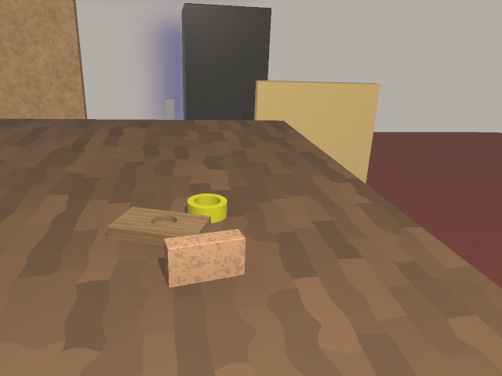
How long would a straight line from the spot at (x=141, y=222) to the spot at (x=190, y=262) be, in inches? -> About 5 inches
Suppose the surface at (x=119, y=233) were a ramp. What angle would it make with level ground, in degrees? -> About 90 degrees
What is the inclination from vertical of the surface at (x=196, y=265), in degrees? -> About 0 degrees
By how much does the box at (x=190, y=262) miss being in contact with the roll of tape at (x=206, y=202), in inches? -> About 4 inches
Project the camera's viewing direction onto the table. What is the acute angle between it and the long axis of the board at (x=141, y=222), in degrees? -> About 79 degrees
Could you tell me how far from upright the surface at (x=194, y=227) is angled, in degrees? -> About 90 degrees
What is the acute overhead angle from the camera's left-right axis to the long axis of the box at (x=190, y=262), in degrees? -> About 21 degrees
